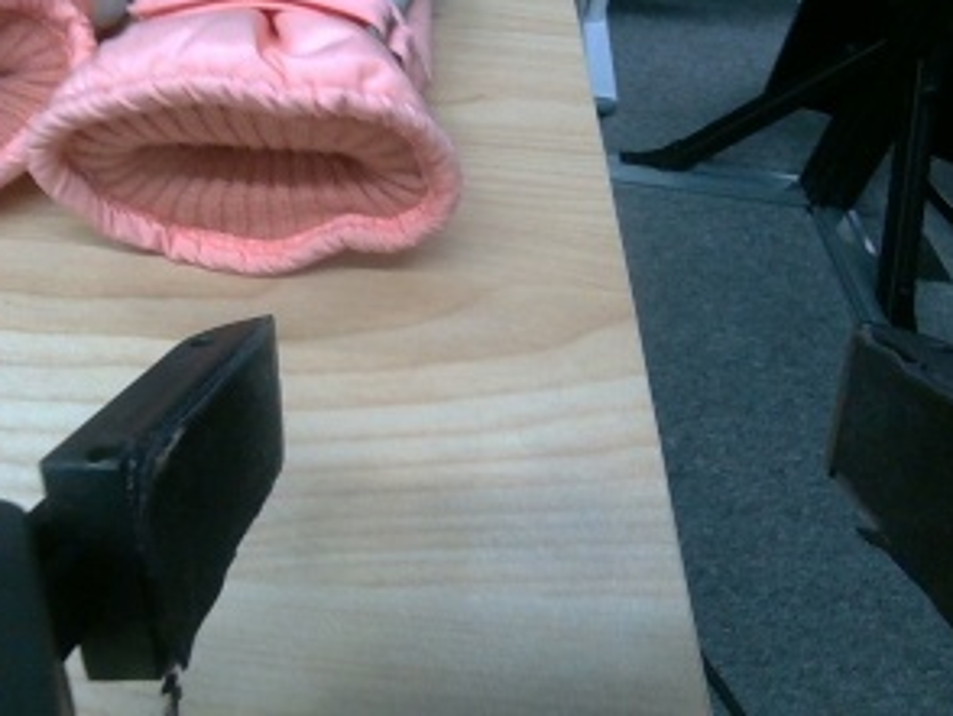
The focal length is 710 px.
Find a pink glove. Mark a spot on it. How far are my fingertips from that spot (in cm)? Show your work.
Where the fingertips would meet: at (540, 367), depth ≈ 11.2 cm
Pink glove: at (244, 147), depth ≈ 17.2 cm
Ahead = object depth - fingertip depth = 17.2 - 11.2 = 6.0 cm
Right of the fingertips ≈ -6.8 cm
Down from the fingertips ≈ -5.0 cm
Distance = √(ahead² + right² + down²) = √(6.0² + (-6.8)² + (-5.0)²) = 10.4 cm
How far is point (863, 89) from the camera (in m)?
1.16
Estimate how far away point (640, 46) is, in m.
1.64
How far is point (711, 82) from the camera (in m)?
1.57
